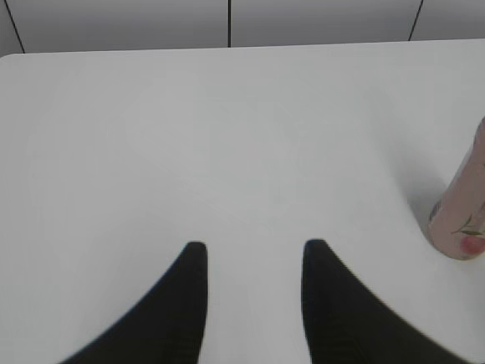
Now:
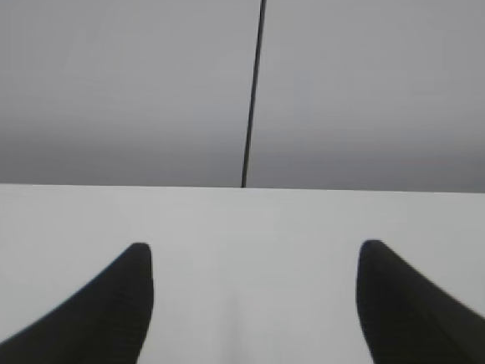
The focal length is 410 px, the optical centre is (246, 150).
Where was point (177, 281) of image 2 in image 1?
[204, 102]
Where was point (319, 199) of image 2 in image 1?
[286, 59]
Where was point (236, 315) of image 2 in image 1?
[235, 115]
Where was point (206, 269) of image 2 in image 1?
[219, 97]
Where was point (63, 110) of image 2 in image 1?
[115, 6]
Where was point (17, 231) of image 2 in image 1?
[111, 81]
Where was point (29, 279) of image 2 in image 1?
[128, 103]
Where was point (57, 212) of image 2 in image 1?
[129, 71]
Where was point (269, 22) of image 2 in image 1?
out of view
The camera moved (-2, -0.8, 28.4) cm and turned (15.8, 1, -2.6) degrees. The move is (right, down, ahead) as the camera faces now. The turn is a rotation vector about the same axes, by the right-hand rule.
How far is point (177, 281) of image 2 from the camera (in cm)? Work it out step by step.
In image 1: (204, 102)
Lens distortion: small
Without the rotation = (204, 102) rotated by (-15.8, -1, 2.6) degrees = (196, 214)
Shift in y = 214 - 281 = -67 px
Pixels from centre = 214 - 150 = 64 px
Depth = (focal length × move down - pixels from centre × move ahead) / shift = (410 × (-0.8) - 64 × 28.4) / (-67) = (-328 - 1817.6) / (-67) = -2145.6 / (-67) = 32.0 cm
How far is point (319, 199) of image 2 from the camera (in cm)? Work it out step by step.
In image 1: (286, 59)
Lens distortion: small
Without the rotation = (286, 59) rotated by (-15.8, -1, 2.6) degrees = (279, 175)
Shift in x = 279 - 319 = -40 px
Pixels from centre = 279 - 246 = 33 px
Depth = (focal length × move right - pixels from centre × move ahead) / shift = (410 × (-2) - 33 × 28.4) / (-40) = (-820 - 937.2) / (-40) = -1757.2 / (-40) = 43.9 cm
